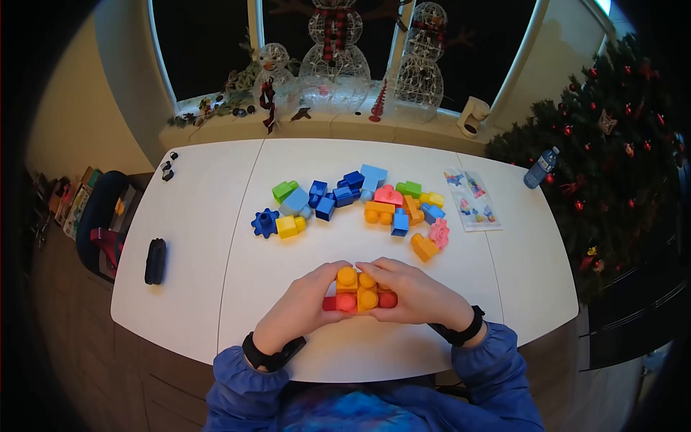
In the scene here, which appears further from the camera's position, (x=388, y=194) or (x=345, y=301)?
(x=388, y=194)

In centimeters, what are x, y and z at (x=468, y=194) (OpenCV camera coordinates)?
(30.5, -7.1, 54.6)

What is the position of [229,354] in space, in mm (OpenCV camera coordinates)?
(-193, 205, 251)

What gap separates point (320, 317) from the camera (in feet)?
0.93

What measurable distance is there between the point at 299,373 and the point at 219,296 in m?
0.21

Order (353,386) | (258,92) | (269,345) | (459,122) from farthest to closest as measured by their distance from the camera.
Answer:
(459,122) → (258,92) → (353,386) → (269,345)

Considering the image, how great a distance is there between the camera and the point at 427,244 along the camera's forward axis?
1.393 feet

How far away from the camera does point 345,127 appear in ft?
4.08

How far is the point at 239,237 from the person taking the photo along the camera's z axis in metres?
0.42

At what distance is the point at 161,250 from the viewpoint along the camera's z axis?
0.35m

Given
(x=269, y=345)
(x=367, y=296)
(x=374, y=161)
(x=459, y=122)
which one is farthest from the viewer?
(x=459, y=122)

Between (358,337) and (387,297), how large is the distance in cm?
9.9

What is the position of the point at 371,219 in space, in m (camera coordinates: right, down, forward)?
(0.033, -0.002, 0.463)

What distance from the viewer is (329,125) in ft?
4.02

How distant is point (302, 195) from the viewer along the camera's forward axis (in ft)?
1.50

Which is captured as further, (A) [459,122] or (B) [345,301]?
(A) [459,122]

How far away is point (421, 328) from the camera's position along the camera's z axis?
0.38 metres

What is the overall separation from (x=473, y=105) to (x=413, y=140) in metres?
0.48

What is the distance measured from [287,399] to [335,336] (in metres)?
0.20

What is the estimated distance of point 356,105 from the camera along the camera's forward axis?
1226 mm

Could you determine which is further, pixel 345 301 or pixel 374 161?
pixel 374 161

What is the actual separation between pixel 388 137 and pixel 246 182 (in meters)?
1.02

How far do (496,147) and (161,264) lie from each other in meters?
1.44
